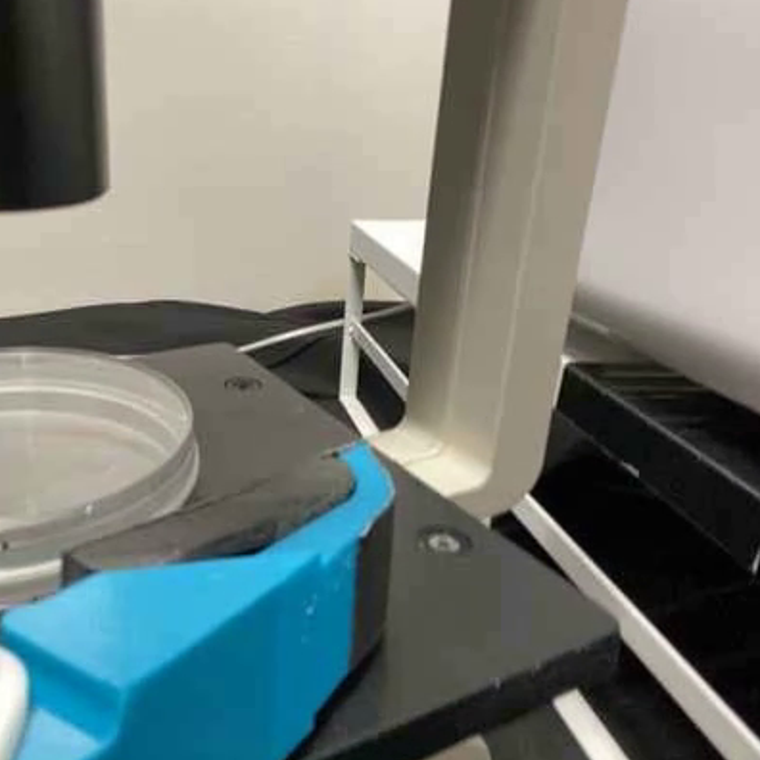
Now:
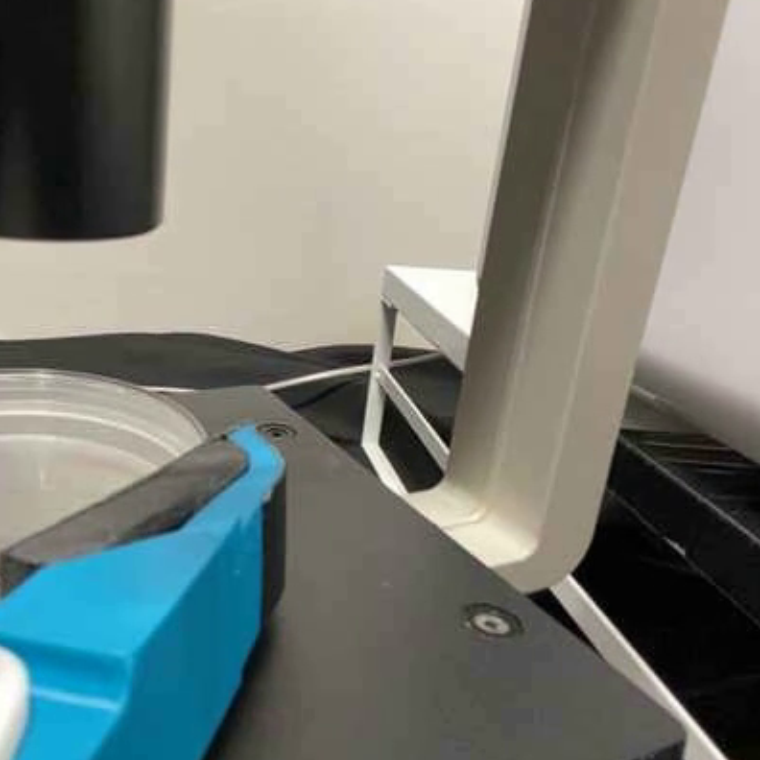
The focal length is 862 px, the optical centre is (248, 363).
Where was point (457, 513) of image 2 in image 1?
[416, 449]
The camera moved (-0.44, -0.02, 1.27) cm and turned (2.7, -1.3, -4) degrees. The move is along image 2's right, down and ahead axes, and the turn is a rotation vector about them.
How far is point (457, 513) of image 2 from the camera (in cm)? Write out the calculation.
In image 1: (416, 449)
Lens distortion: small
Corrected for the turn = (416, 449) rotated by (-2.7, 1.3, 4) degrees = (430, 503)
Disparity in x = 430 - 457 = -27 px
Pixels from centre = 430 - 248 = 182 px
Depth = (focal length · move right - pixels from centre · move ahead) / disparity = (862 · (-0.44) - 182 · 1.27) / (-27) = (-379.28 - 231.14) / (-27) = -610.42 / (-27) = 22.6 cm
